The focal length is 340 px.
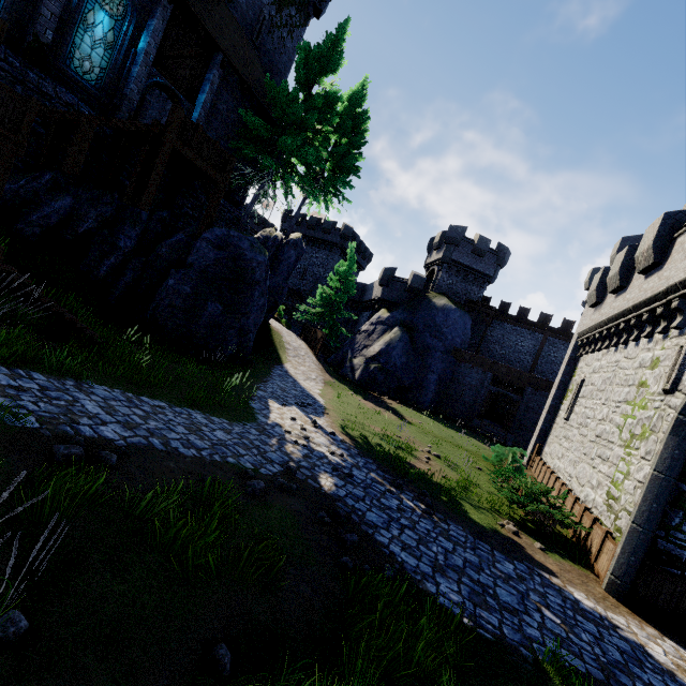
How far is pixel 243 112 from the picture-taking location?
1669 cm

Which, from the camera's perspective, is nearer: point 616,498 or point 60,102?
point 616,498

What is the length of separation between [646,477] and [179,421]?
1109cm

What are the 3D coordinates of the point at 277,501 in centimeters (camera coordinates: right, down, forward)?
(-121, 291, 630)

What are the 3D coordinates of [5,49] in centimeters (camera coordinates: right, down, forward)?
(-1026, -892, 1044)

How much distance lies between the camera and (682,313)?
991 cm

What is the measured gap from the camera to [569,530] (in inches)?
416

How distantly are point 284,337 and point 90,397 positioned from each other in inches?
807

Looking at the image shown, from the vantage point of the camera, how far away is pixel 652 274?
12.3m

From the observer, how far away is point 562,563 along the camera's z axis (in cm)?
891

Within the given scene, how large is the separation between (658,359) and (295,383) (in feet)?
49.7

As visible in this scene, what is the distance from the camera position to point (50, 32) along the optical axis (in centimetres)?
1111

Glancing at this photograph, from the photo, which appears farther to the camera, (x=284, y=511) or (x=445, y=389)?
(x=445, y=389)

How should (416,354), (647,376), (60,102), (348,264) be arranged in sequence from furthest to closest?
(348,264) → (416,354) → (60,102) → (647,376)

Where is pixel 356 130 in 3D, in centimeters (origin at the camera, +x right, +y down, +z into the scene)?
(95, -1505, 2427)

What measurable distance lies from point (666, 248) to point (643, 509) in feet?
29.6

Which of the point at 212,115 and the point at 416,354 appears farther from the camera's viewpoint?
the point at 416,354

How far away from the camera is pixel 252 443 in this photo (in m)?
8.62

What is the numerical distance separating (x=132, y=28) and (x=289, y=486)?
17715mm

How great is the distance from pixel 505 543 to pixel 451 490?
261cm

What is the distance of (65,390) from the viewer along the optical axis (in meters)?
6.13

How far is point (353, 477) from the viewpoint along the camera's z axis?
916 centimetres

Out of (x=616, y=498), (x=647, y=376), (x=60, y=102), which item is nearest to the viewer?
(x=616, y=498)
